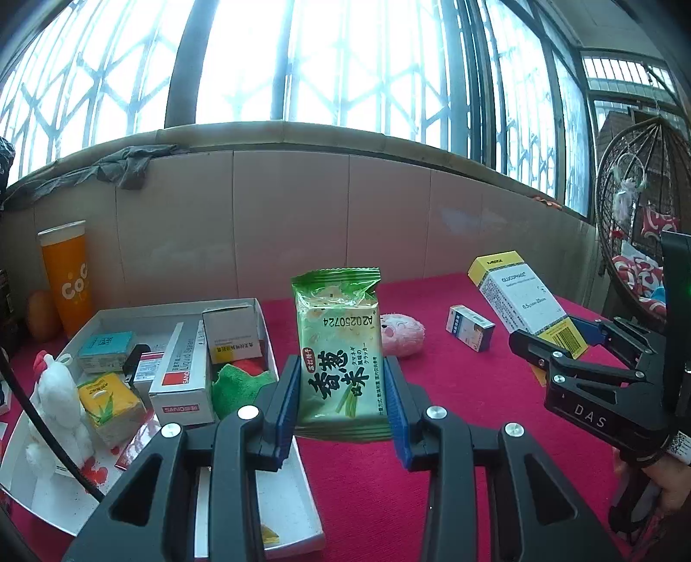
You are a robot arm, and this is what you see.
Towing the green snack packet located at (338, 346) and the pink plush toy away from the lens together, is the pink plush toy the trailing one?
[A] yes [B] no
[B] no
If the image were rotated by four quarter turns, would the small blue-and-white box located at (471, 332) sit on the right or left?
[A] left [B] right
[B] right
